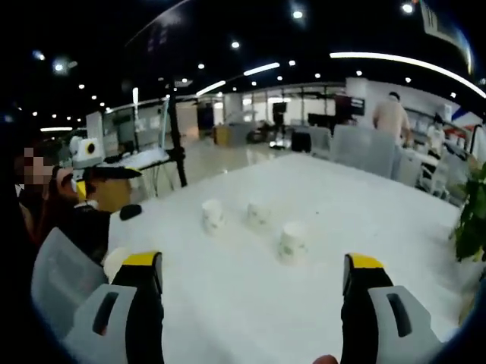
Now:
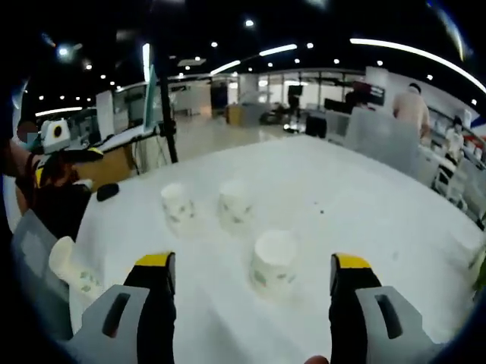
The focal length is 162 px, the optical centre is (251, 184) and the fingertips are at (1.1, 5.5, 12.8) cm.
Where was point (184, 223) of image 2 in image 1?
[220, 228]
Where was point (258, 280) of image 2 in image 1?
[288, 254]
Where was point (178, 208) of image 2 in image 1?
[218, 217]
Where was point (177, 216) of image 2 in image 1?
[216, 223]
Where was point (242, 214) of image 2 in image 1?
[266, 218]
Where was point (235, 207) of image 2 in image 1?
[261, 213]
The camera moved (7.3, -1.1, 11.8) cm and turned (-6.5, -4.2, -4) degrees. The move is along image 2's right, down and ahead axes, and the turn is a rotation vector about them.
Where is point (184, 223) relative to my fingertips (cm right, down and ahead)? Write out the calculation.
Same point in image 1: (220, 228)
Lens distortion: too large to triangulate
Depth ≈ 27.0 cm
Right of the camera ≈ -12.3 cm
Down from the camera ≈ 7.1 cm
Offset = (right, down, depth) - fingertips = (-12.3, 7.1, 27.0) - (1.1, 5.5, 12.8) = (-13.4, 1.6, 14.2) cm
Would closing now pinch that exact spot? no
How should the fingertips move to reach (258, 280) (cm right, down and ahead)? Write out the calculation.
Same point in image 1: (288, 254)
Lens distortion: too large to triangulate
Depth ≈ 16.7 cm
Right of the camera ≈ 0.8 cm
Down from the camera ≈ 11.5 cm
Offset = (right, down, depth) - fingertips = (0.8, 11.5, 16.7) - (1.1, 5.5, 12.8) = (-0.3, 6.0, 3.9) cm
Would closing now pinch that exact spot? no
